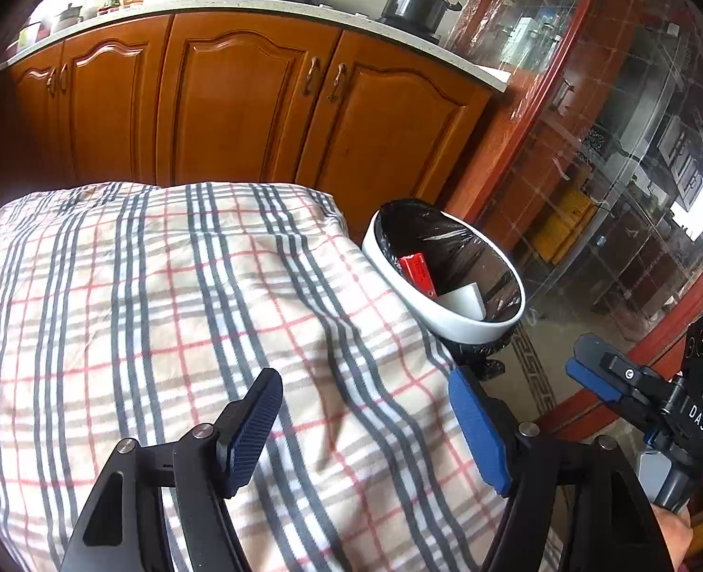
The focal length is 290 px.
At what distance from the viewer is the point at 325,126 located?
70.1 cm

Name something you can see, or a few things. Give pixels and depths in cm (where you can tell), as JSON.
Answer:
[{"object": "big checked cloth", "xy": [180, 302], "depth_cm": 18.2}, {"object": "big glass door", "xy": [622, 159]}, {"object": "silver pot", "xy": [415, 1]}, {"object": "wooden cupboards", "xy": [246, 107], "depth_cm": 63.7}, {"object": "pale tabletop", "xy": [264, 4]}]

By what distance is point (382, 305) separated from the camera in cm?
23.0

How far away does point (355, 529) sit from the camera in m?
0.108

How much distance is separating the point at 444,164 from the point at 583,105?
500 millimetres

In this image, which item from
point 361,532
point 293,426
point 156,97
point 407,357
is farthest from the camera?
point 156,97

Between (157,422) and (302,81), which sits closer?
(157,422)

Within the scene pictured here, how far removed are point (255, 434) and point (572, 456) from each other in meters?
0.093

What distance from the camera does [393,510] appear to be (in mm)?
120

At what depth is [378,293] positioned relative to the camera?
0.775 ft

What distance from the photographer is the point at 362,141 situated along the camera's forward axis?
0.738m

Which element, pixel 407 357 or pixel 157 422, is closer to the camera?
pixel 157 422

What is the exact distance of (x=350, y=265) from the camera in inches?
9.98

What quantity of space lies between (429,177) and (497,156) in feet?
0.720

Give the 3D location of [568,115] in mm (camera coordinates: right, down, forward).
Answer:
(615, -499, 571)

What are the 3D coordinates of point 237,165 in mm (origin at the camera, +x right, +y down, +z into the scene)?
(-329, -346, 752)

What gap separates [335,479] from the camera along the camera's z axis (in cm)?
12.8

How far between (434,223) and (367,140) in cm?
48.8
